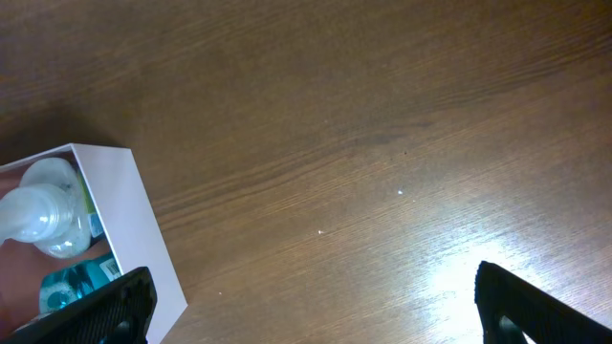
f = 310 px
How much larger is the depth of the spot at pixel (419, 176) than that of the spot at pixel (135, 239)?
Options: 15 mm | 7 mm | 31 mm | 65 mm
Answer: 65 mm
Can you tell how far the spot at pixel (378, 196) is from the camera?
Options: 212 mm | 127 mm | 356 mm | 76 mm
Answer: 356 mm
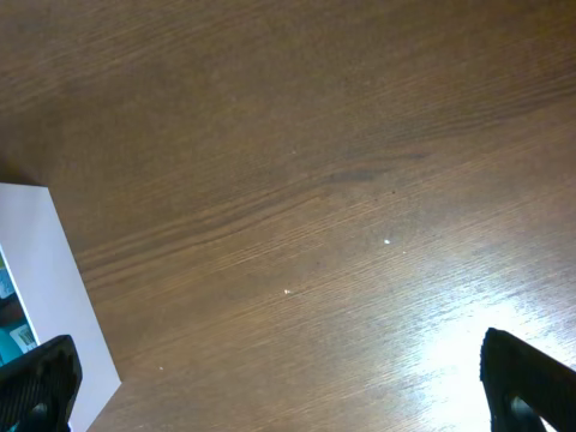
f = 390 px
How much larger is the depth of the spot at pixel (256, 42) than that of the spot at pixel (10, 231)?
Options: 87 mm | 52 mm
Answer: 87 mm
Can you tell how far the spot at pixel (13, 334) is from the camera?
Options: 1888 mm | 483 mm | 955 mm | 245 mm
Answer: 245 mm
